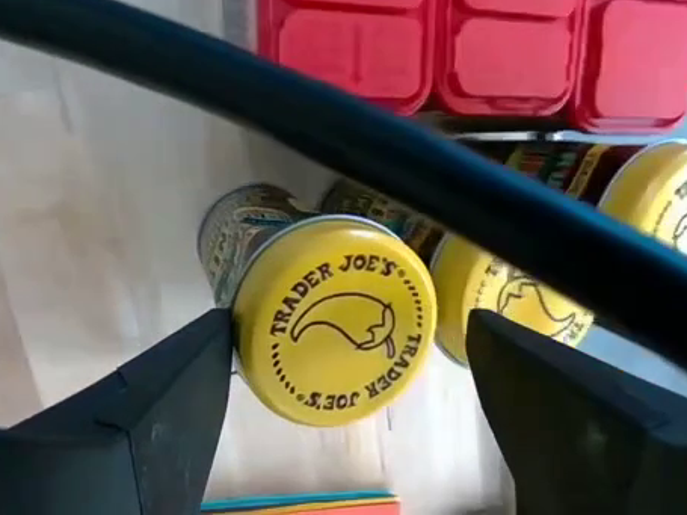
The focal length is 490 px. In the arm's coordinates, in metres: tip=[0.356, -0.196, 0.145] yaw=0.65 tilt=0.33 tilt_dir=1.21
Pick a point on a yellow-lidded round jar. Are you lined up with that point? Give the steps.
Yellow-lidded round jar: at (331, 339)
Going straight down, the gripper lands at: (353, 329)
Error right in the image ≈ -0.005 m
Error up in the image ≈ -0.002 m
Image right, in the arm's axes = (cos(yaw), sin(yaw)) = (cos(0.65), sin(0.65)) = (0.796, 0.605)
Image up, in the arm's axes = (-sin(yaw), cos(yaw)) = (-0.605, 0.796)
Move = error right × image right + error up × image up = -0.005 × (0.796, 0.605) + (-0.002) × (-0.605, 0.796) = (-0.003, -0.005) m
Target = tip + move = (0.356, -0.196) + (-0.003, -0.005) = (0.353, -0.201) m
Length of the move = √((-0.003)² + (-0.005)²) = 0.006 m
Lined up (within 0.02 m)? 0.006 < 0.02, so yes
